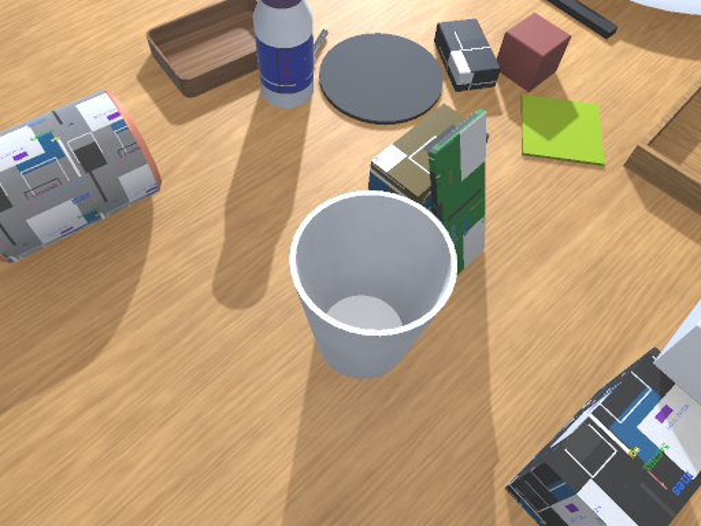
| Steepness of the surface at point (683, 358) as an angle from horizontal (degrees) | 62 degrees |
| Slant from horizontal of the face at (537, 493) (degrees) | 90 degrees |
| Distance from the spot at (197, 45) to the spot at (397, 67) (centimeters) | 17 cm |
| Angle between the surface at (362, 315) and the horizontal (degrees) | 0 degrees |
